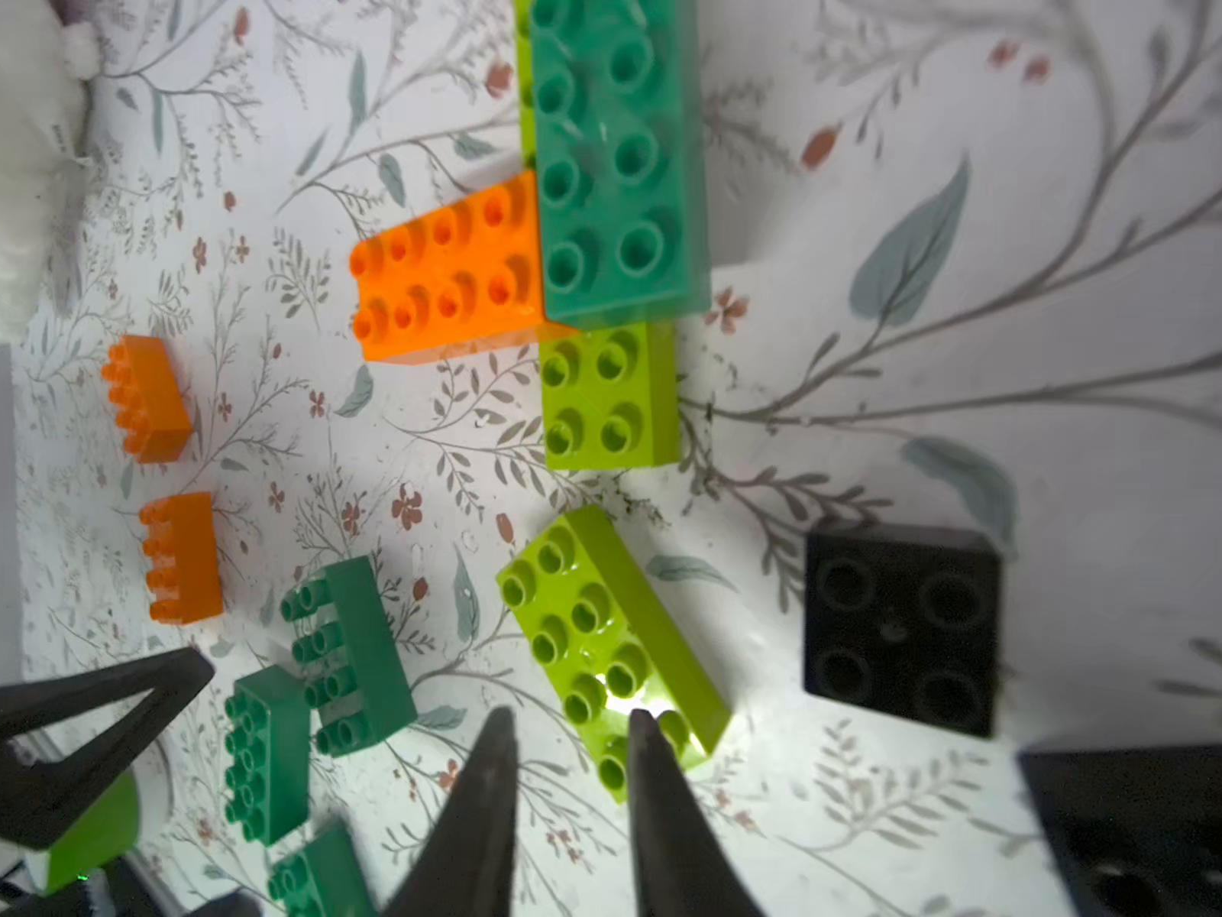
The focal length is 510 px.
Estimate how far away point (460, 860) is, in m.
0.063
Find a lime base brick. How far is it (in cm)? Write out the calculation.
Pixel: (610, 651)
Opposite edges: (554, 687), (668, 616)
Size in pixels = sqrt((668 - 554)^2 + (687 - 616)^2) = 134 px
True size ≈ 3.6 cm
Depth = focal length * true size / size in pixels = 510 * 3.6 / 134 = 13.7 cm
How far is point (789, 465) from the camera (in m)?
0.124
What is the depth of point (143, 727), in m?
0.179
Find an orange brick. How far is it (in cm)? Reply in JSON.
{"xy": [137, 374], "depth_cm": 28.6}
